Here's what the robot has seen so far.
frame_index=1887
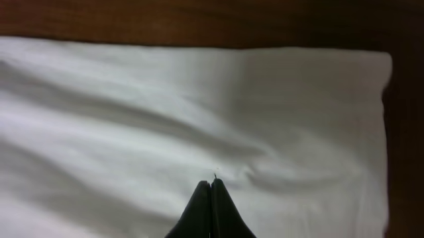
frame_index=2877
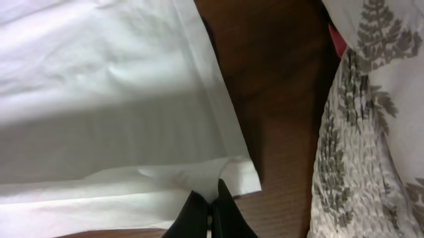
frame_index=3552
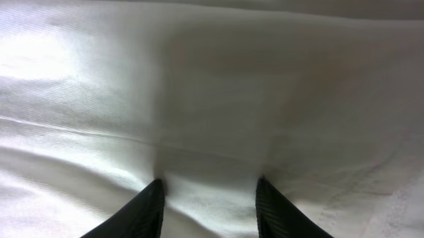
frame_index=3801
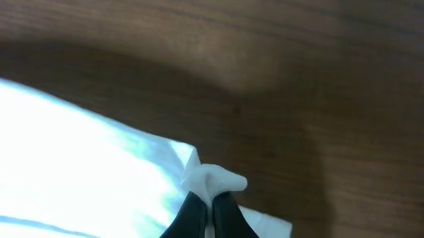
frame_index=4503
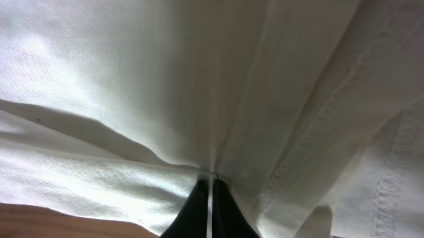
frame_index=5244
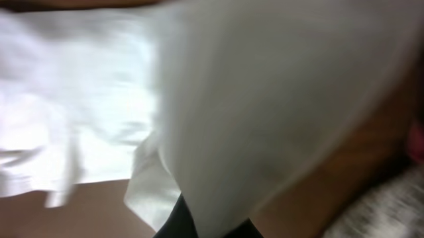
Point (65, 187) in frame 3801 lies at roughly 17.7 centimetres from the camera.
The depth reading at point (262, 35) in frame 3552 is 7.5 centimetres.
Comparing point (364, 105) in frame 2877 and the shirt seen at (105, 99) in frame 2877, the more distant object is the shirt seen at (105, 99) in frame 2877.
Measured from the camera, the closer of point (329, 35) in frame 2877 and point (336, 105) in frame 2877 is point (336, 105) in frame 2877.
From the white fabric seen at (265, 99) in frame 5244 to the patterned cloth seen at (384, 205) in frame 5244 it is 14.7 centimetres.
